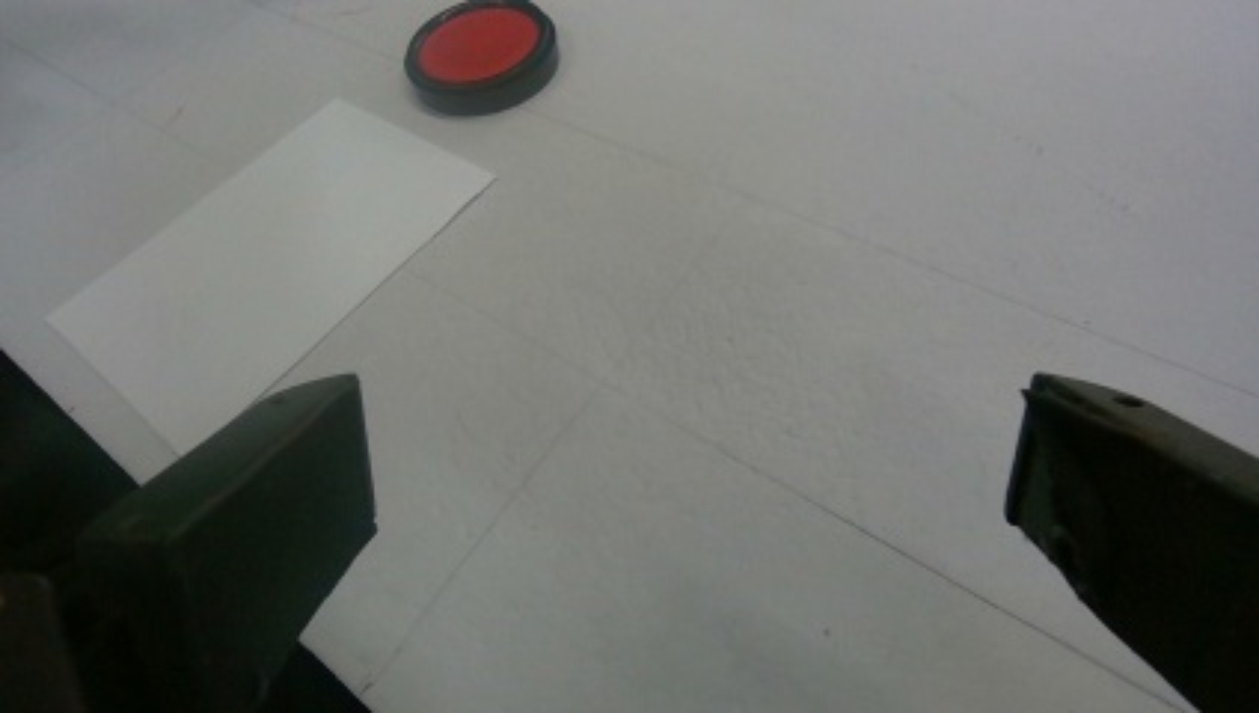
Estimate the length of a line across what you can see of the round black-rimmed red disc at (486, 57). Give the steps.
Physical size ≈ 6.8 cm
Edge pixels: (408, 57), (556, 57)
Size in the image = 556 - 408 = 148 px
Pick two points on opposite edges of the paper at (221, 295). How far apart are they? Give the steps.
Physical size ≈ 14.7 cm
Edge pixels: (118, 388), (406, 130)
Size in the image = √((406 - 118)² + (388 - 130)²) = 387 px
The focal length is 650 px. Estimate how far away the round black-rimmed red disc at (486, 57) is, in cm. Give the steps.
Distance = focal length · physical size / size in the image = 650 · 6.8 / 148 = 29.9 cm
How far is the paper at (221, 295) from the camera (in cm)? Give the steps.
Distance = focal length · physical size / size in the image = 650 · 14.7 / 387 = 24.7 cm
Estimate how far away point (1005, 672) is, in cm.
15.2
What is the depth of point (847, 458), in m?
0.183
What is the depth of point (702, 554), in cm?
17.4
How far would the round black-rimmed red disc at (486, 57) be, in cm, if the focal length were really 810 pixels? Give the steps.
Distance = focal length · physical size / size in the image = 810 · 6.8 / 148 = 37.2 cm
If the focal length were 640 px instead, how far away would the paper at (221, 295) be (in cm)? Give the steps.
Distance = focal length · physical size / size in the image = 640 · 14.7 / 387 = 24.3 cm
